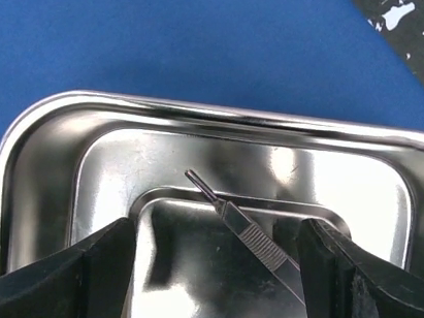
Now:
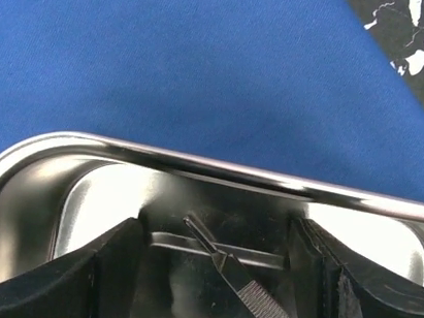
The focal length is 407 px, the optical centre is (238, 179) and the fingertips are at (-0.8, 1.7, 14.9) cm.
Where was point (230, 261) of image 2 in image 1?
[230, 208]
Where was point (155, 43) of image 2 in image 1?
[153, 20]
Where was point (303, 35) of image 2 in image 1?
[285, 1]
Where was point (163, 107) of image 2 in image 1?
[164, 77]
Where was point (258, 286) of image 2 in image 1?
[257, 228]
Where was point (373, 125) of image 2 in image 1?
[356, 77]
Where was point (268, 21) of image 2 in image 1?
out of view
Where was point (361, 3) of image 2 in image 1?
out of view
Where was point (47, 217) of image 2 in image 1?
[65, 180]
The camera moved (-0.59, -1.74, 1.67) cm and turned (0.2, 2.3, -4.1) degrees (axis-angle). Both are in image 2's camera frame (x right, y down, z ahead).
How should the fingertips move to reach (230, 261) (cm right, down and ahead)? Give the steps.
Same point in image 1: (230, 208)
Lens distortion: small
With the camera's turn undone = (230, 208) rotated by (-0.2, -2.3, 4.1) degrees = (212, 208)
Shift in y = 208 - 261 = -53 px
Pixels from centre = 208 - 179 = 29 px
Depth = (focal length * move down - pixels from centre * move ahead) / shift = (407 * (-1.74) - 29 * 1.67) / (-53) = (-708.18 - 48.43) / (-53) = -756.61 / (-53) = 14.3 cm
Right of the camera = (x - centre x) * depth / focal length = (230 - 238) * 14.3 / 407 = -0.3 cm
Down from the camera = (y - centre y) * depth / focal length = (261 - 179) * 14.3 / 407 = 2.9 cm
Offset = (right, down, depth) - fingertips = (-0.3, 2.9, 14.3) - (-0.8, 1.7, 14.9) = (0.5, 1.2, -0.6) cm
Would the fingertips close on that exact spot? yes
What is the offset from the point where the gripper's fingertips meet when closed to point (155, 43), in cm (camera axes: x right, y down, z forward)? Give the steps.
Same point in image 1: (153, 20)
Lens distortion: small
With the camera's turn undone = (153, 20) rotated by (-0.2, -2.3, 4.1) degrees = (148, 14)
Shift in y = 14 - 43 = -29 px
Pixels from centre = 14 - 179 = -165 px
Depth = (focal length * move down - pixels from centre * move ahead) / shift = (407 * (-1.74) - (-165) * 1.67) / (-29) = (-708.18 - (-275.55)) / (-29) = -432.63 / (-29) = 14.9 cm
Right of the camera = (x - centre x) * depth / focal length = (155 - 238) * 14.9 / 407 = -3.0 cm
Down from the camera = (y - centre y) * depth / focal length = (43 - 179) * 14.9 / 407 = -5.0 cm
Offset = (right, down, depth) - fingertips = (-3.0, -5.0, 14.9) - (-0.8, 1.7, 14.9) = (-2.2, -6.7, 0.0) cm
Would the fingertips close on that exact spot? no
